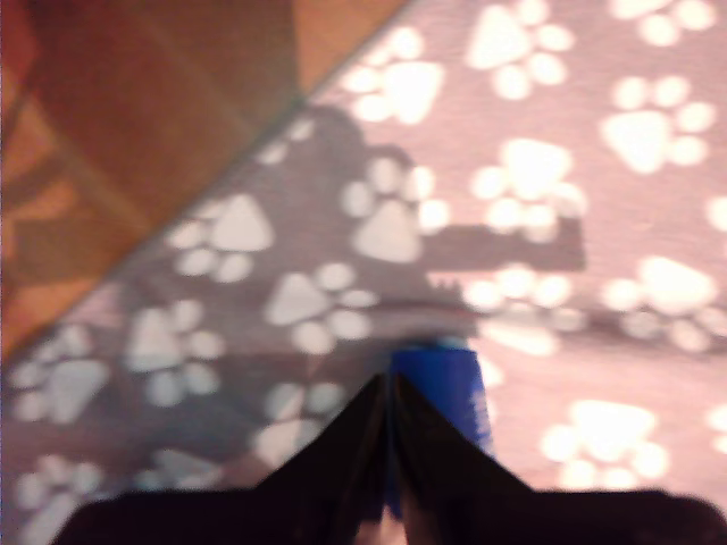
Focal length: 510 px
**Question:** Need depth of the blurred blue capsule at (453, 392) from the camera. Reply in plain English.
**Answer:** Roughly 5.2 inches from the viewpoint.

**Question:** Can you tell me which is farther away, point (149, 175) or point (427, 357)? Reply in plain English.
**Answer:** Point (149, 175) is the more distant one.

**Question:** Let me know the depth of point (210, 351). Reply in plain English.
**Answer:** That's 6.2 inches.

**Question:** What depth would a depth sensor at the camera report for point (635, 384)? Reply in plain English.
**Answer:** Roughly 6.0 inches.

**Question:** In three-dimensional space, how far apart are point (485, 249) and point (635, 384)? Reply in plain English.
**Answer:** ~2.3 inches

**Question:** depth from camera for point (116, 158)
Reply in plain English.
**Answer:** I'd say 6.9 inches.

